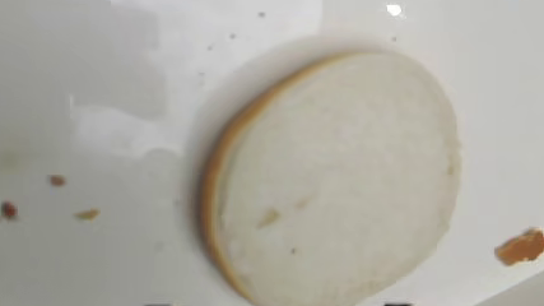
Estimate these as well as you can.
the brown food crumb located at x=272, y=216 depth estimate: 8.1 inches.
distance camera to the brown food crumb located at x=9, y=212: 6.7 inches.
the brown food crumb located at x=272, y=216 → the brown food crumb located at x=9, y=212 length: 3.1 inches.
